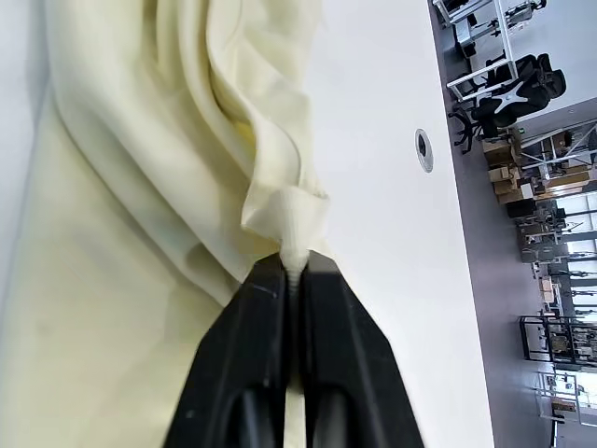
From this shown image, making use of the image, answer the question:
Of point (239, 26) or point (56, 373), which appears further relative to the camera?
point (239, 26)

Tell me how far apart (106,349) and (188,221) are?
53 mm

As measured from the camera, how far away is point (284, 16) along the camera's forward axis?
17.3cm

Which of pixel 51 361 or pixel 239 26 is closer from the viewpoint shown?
pixel 51 361

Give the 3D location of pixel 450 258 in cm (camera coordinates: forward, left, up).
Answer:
(39.4, -21.2, -2.6)

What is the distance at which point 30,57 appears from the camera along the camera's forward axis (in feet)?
0.31

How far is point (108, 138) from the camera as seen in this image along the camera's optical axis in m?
0.10

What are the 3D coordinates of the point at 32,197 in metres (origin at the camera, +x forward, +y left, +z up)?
(0.091, 0.086, 0.014)

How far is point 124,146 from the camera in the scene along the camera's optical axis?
10.4 cm

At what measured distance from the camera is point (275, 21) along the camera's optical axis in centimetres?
17.0

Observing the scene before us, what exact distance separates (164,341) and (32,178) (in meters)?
0.07

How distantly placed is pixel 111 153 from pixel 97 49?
38mm

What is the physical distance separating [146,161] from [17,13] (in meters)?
0.07

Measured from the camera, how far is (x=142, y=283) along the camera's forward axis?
0.11 metres

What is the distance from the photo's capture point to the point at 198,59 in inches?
4.75

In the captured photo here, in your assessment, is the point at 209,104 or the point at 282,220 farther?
the point at 209,104

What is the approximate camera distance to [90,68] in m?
0.10
